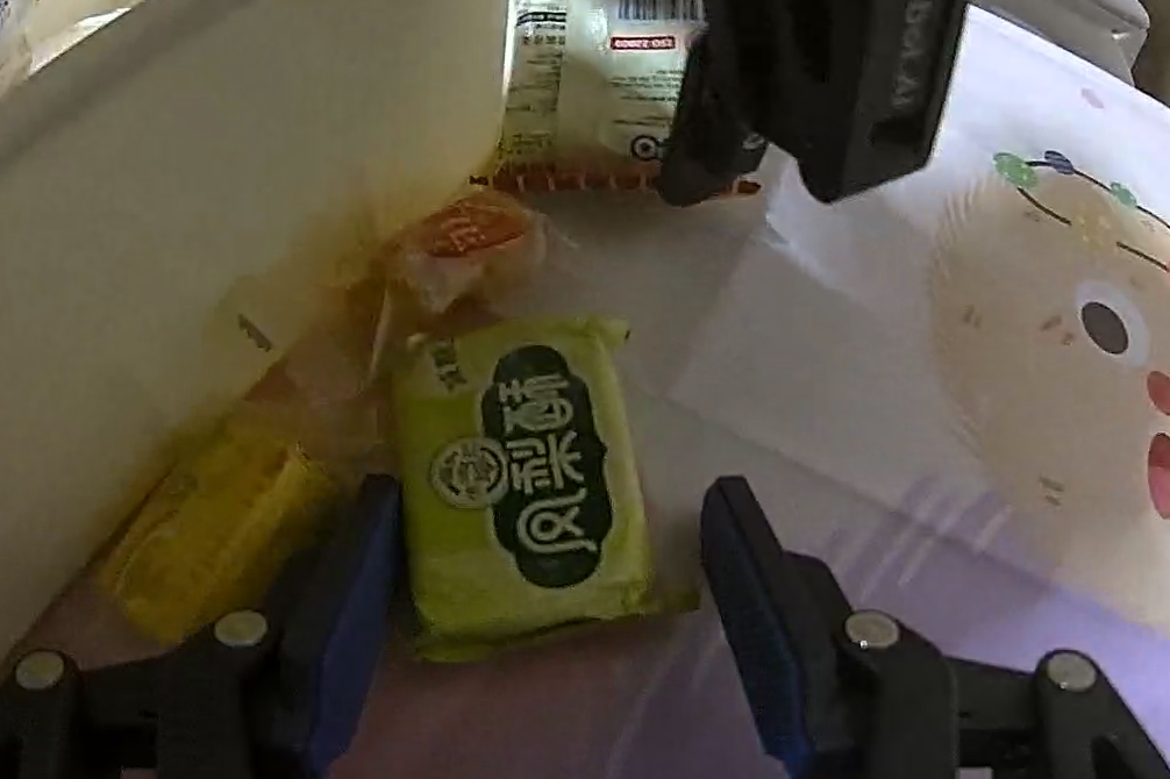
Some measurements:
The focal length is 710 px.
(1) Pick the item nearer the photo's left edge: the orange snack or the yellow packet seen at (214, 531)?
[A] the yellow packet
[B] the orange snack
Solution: A
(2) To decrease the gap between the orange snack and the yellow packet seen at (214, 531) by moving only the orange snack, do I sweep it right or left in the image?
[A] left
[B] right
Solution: A
